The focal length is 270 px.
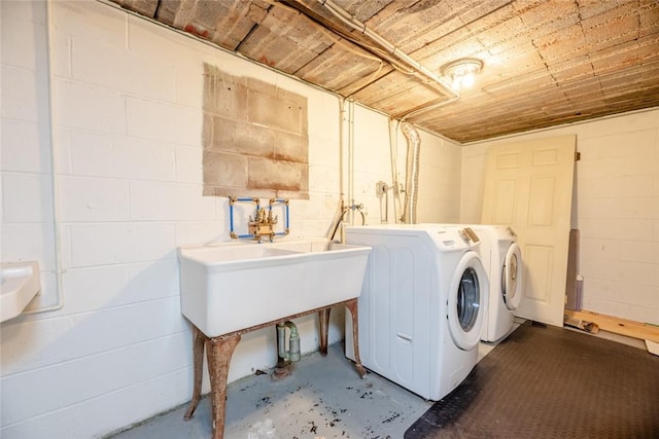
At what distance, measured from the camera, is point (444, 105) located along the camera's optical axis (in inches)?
102

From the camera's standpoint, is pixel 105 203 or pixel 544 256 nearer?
pixel 105 203

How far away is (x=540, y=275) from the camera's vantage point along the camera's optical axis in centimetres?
294

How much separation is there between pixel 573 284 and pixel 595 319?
0.37 meters

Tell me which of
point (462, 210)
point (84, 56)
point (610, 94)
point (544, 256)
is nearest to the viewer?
point (84, 56)

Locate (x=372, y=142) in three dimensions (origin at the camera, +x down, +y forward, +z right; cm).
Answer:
(-77, 273, 43)

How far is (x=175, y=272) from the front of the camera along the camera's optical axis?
1.58 meters

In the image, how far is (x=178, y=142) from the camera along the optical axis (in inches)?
62.3

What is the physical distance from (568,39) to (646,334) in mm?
2679

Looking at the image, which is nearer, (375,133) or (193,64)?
(193,64)

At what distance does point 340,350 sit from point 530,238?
244 centimetres

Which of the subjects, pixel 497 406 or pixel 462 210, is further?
pixel 462 210

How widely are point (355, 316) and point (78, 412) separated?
5.07 ft

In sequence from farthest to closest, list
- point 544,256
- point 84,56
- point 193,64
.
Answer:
1. point 544,256
2. point 193,64
3. point 84,56

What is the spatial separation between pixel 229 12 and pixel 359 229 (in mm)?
1501

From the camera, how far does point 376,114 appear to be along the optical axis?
2762 mm

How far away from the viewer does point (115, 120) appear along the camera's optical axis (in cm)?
139

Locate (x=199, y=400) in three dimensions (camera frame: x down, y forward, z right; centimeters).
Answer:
(109, 164, -78)

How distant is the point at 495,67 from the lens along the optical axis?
1955 mm

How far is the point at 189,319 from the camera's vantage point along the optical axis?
59.1 inches

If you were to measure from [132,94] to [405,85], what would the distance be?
189cm

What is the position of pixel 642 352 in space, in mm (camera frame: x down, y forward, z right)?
(1084, 2230, 2549)

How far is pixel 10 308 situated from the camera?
83 centimetres
